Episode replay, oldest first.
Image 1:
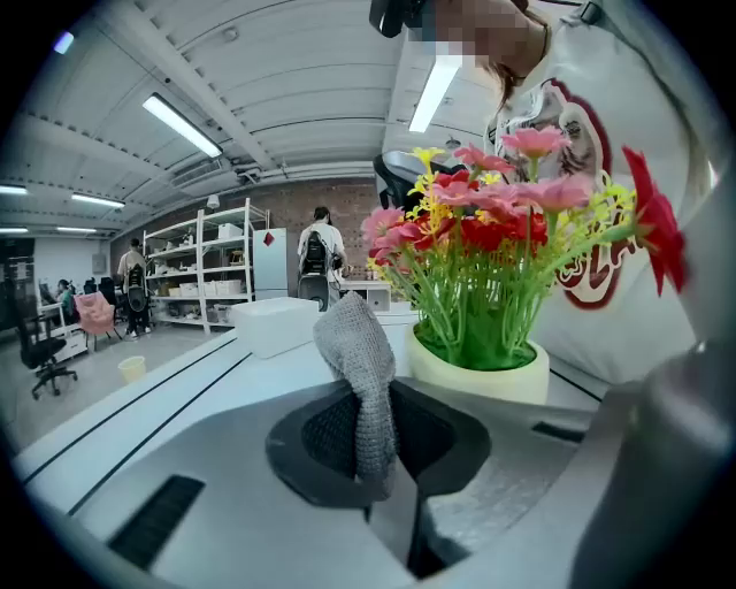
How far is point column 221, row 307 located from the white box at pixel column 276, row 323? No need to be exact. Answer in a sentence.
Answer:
The distance is about 9 feet.
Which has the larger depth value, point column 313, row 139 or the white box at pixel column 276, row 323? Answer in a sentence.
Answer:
Point column 313, row 139 is deeper.
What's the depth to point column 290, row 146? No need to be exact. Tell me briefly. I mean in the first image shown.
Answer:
Depth: 7 feet.
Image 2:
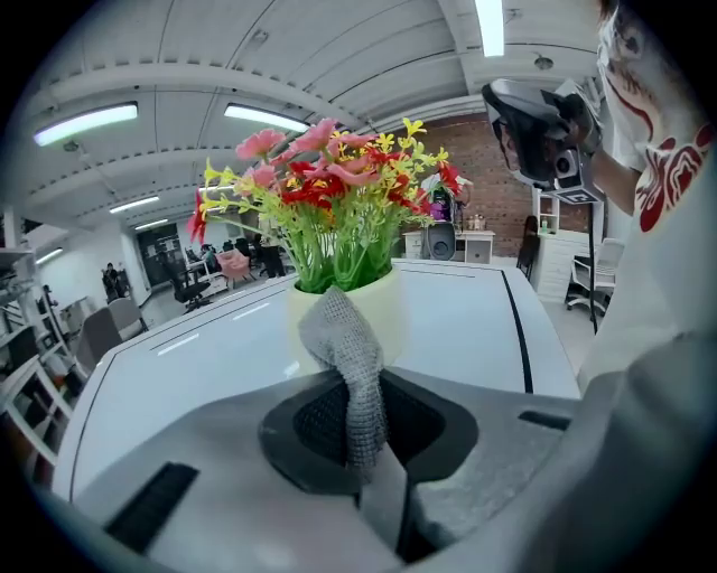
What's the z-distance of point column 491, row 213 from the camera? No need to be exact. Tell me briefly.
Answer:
Close to 7 feet.
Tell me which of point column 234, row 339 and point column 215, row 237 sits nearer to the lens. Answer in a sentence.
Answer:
The closer one is point column 234, row 339.
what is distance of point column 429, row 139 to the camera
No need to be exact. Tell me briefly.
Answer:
Looks like 7 feet.
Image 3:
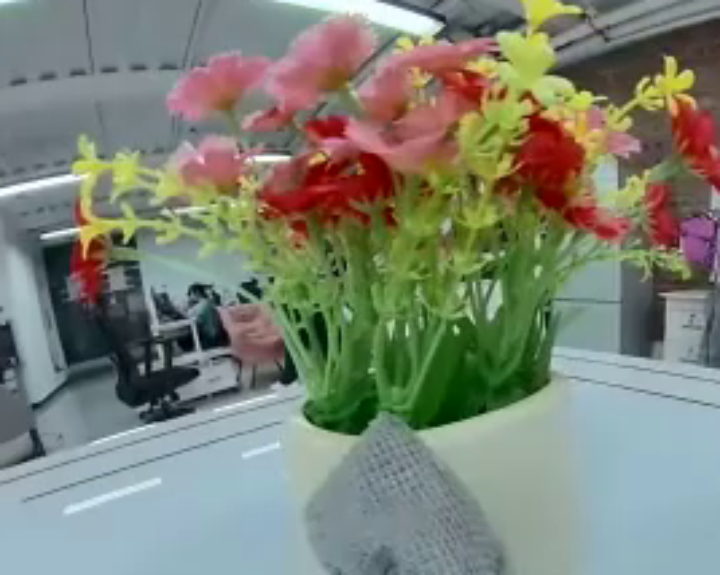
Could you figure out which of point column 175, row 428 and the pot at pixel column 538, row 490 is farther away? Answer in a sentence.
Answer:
I think point column 175, row 428.
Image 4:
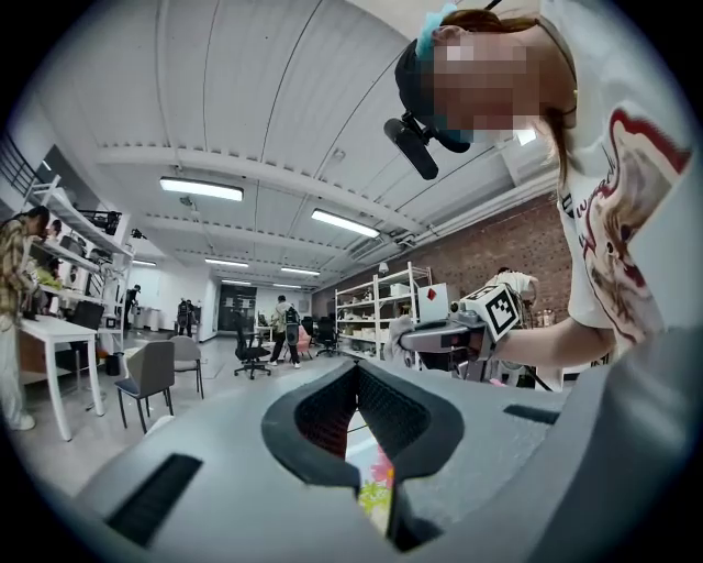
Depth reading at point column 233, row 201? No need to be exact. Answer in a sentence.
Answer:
I'd say 8 feet.
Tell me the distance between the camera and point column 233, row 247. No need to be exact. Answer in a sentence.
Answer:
The camera is 14 feet from point column 233, row 247.
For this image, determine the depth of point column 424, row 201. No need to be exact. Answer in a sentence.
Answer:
It's about 9 feet away.
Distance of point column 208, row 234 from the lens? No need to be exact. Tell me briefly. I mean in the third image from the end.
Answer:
About 14 feet from the camera.
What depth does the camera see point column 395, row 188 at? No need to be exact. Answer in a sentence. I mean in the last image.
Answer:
The camera is 8 feet from point column 395, row 188.
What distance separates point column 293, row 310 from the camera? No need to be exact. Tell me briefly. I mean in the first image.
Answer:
1 foot, roughly.
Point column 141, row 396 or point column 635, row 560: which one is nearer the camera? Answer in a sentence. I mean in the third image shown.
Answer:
That would be point column 635, row 560.
